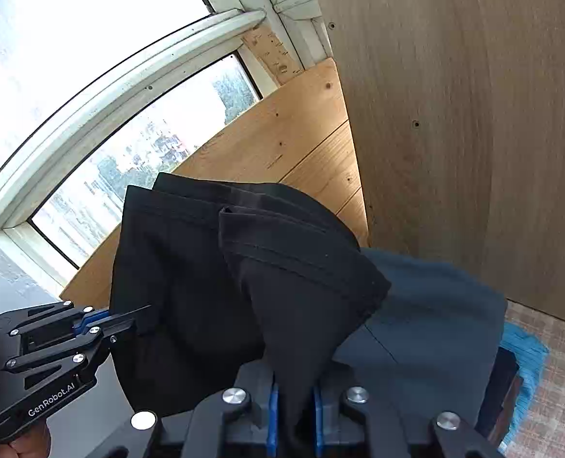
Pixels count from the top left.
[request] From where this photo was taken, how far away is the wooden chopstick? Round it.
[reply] I'd need a view that shows the wooden chopstick, and this one doesn't.
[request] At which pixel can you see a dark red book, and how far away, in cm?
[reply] I'd need a view that shows the dark red book, and this one doesn't.
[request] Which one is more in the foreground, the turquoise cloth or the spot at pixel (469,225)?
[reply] the turquoise cloth
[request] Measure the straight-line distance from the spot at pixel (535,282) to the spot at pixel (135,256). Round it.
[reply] 40 centimeters
